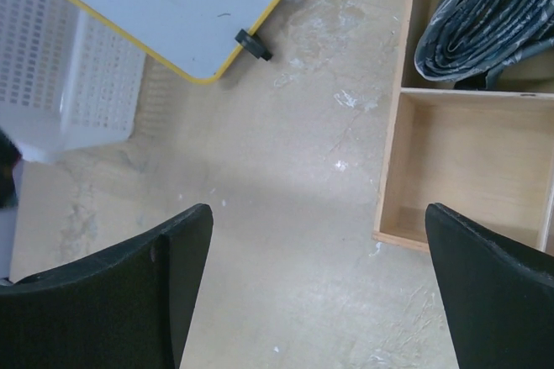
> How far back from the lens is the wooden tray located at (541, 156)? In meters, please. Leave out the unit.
0.263
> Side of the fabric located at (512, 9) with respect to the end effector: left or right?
right
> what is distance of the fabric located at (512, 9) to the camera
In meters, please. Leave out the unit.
0.233
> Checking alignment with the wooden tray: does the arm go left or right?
right
